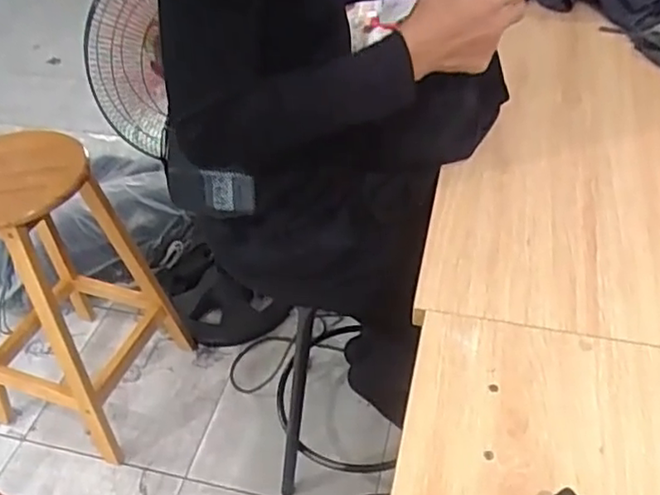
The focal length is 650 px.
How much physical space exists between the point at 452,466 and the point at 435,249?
0.810ft

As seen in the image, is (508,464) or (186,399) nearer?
(508,464)

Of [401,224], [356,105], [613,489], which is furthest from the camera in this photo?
[401,224]

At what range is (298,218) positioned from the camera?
865 millimetres

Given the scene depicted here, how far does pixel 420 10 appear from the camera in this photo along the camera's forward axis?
763 mm

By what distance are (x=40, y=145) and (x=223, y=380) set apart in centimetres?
68.3

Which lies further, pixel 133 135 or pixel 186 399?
pixel 186 399

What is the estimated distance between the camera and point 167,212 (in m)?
1.655

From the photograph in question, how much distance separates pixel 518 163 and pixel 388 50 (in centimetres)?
26.0

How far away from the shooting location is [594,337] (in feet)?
2.031

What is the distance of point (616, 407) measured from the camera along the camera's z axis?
559 millimetres

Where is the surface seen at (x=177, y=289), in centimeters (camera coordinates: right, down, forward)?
(-39.9, 11.0, 168.9)

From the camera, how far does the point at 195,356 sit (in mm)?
1551

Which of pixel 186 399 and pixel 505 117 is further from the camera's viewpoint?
pixel 186 399

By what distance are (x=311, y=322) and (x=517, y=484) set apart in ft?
3.710

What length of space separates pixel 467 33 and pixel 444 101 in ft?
0.290

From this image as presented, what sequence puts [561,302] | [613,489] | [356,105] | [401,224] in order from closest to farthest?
[613,489], [561,302], [356,105], [401,224]

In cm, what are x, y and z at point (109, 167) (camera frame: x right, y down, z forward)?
(-63.4, -23.2, 183.8)

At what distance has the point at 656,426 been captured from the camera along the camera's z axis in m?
0.544

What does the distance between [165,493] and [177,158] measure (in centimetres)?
82.8

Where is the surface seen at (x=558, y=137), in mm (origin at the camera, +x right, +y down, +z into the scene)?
(303, -147, 858)

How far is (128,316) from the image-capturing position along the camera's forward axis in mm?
1667

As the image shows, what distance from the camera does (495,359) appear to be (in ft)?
1.991
